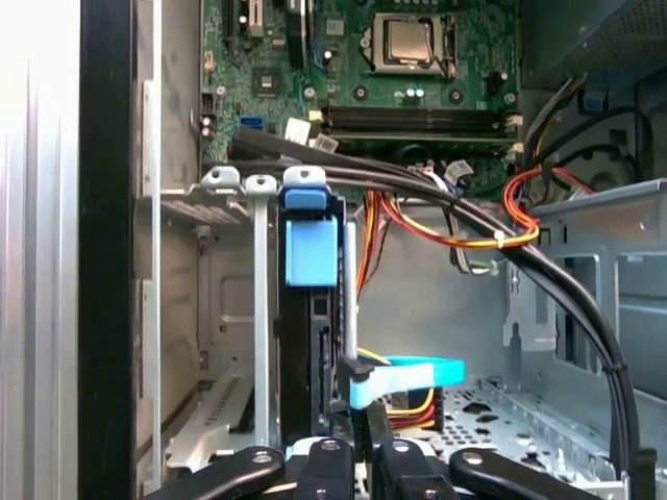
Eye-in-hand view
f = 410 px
**Question:** how far between the spot at pixel (190, 368) and the spot at pixel (198, 22)
(in inches) Roughly is fine.
**Answer:** 10 inches

**Question:** Of the two, the spot at pixel (587, 116) and the spot at pixel (98, 374), which is closest to the camera?
**Answer:** the spot at pixel (98, 374)

**Question:** How far off is the spot at pixel (190, 368) from whoever took this picture? (in inches) Roughly is fine.
**Answer:** 11 inches

**Question:** Report the point-to-point distance between the spot at pixel (423, 344) and the spot at pixel (14, 394). (in inches) Roughly is fine.
**Answer:** 12 inches

**Question:** Which is farther from the spot the photo was taken from, the spot at pixel (423, 344) or the spot at pixel (444, 432)?
**Answer:** the spot at pixel (423, 344)

**Question:** Please tell me the depth of the spot at pixel (14, 394) as seen from the camera. (in inches) Roughly is fine.
**Answer:** 12 inches

**Question:** how far between the spot at pixel (98, 374) and the spot at pixel (444, 432)
(in inches) Roughly is fine.
**Answer:** 8 inches

